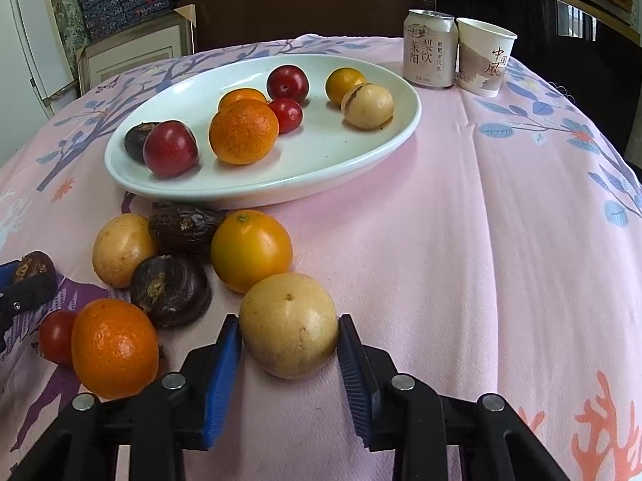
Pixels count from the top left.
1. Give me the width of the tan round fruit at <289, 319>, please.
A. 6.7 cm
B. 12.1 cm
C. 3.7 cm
C
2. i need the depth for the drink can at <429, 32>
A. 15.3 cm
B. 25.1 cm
B
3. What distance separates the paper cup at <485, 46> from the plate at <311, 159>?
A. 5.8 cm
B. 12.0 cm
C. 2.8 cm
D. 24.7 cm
D
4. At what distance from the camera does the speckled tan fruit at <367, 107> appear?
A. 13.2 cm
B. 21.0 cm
B
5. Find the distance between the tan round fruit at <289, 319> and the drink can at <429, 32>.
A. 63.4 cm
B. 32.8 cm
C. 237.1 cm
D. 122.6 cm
B
